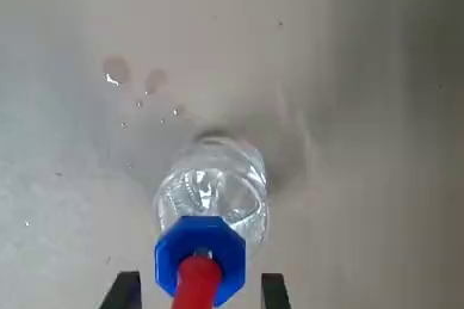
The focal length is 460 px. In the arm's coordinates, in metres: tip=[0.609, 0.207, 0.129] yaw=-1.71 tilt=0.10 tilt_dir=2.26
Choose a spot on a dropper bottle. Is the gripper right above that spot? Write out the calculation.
Dropper bottle: at (209, 215)
Where the gripper would land: (202, 293)
Offset right in the image: about -0.001 m
Offset up in the image: about 0.014 m
Image right, in the arm's axes = (cos(yaw), sin(yaw)) = (cos(-1.71), sin(-1.71)) = (-0.139, -0.990)
Image up, in the arm's axes = (-sin(yaw), cos(yaw)) = (0.990, -0.139)
Move = offset right * image right + offset up * image up = -0.001 * (-0.139, -0.990) + 0.014 * (0.990, -0.139) = (0.014, -0.001) m
Target = tip + move = (0.609, 0.207) + (0.014, -0.001) = (0.623, 0.206) m
Length of the move = sqrt(0.014^2 + (-0.001)^2) = 0.014 m
Lined up (within 0.02 m)? 0.014 < 0.02, so yes
